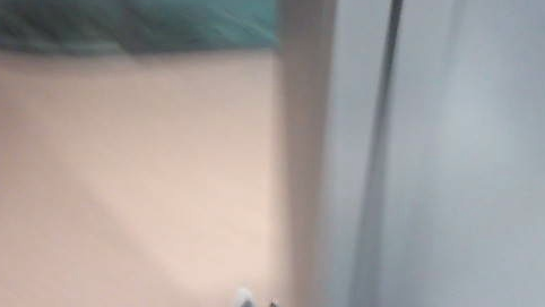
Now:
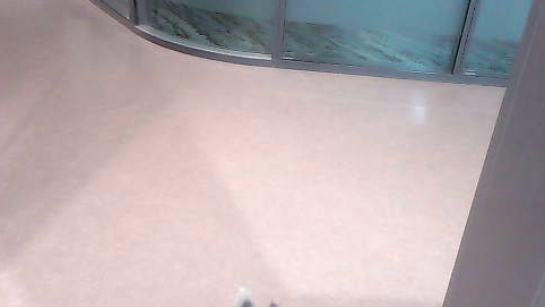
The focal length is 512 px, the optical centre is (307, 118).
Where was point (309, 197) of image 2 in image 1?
[184, 187]
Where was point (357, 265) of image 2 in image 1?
[239, 243]
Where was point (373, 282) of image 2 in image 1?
[255, 255]
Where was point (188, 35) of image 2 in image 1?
[22, 33]
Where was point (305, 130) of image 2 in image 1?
[170, 118]
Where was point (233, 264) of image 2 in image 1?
[119, 272]
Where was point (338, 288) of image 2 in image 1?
[224, 269]
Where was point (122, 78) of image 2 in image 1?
out of view
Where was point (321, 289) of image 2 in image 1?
[208, 274]
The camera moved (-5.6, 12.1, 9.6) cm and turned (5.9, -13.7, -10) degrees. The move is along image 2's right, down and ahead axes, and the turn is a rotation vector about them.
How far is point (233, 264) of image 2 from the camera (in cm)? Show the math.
In image 1: (119, 272)
Lens distortion: small
Corrected for the turn = (119, 272) rotated by (-5.9, 13.7, 10) degrees = (218, 296)
Shift in y = 296 − 264 = 32 px
Pixels from centre = 296 − 118 = 178 px
Depth = (focal length × move down − pixels from centre × move ahead) / shift = (512 × 12.1 − 178 × 9.6) / 32 = (6195.2 − 1708.8) / 32 = 4486.4 / 32 = 140.2 cm
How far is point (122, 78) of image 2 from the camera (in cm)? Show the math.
In image 1: out of view, so can't triangulate
Depth by eye ≈ 234.9 cm
